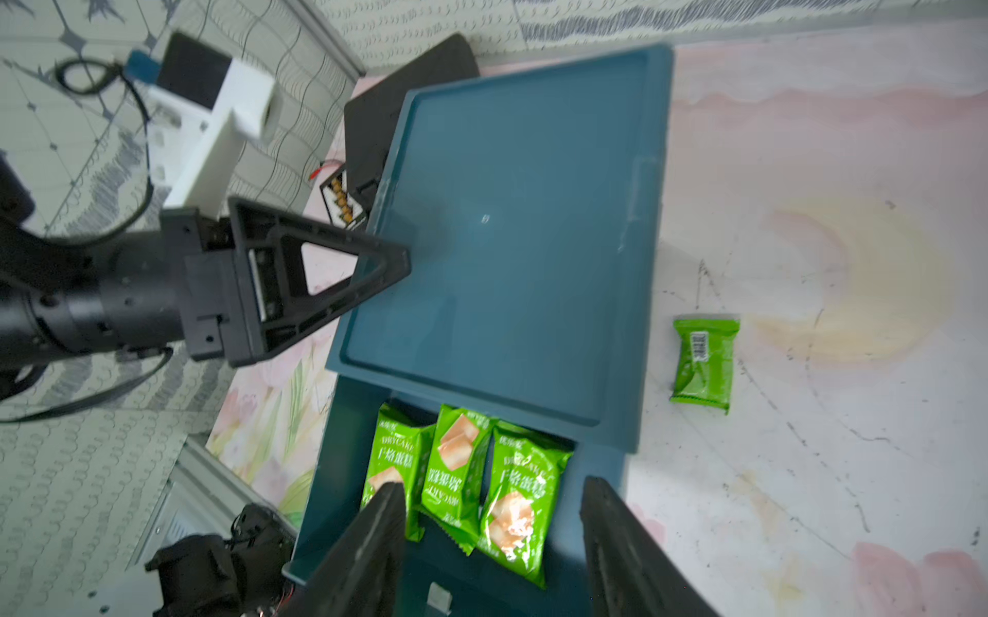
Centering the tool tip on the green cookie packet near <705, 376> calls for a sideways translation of 19.5 cm to the right.
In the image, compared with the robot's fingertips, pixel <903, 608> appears lower.
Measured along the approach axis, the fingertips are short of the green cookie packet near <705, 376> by 19.3 cm.
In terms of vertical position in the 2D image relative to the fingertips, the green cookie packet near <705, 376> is further up.
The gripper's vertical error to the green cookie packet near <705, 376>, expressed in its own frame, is 10.8 cm down.
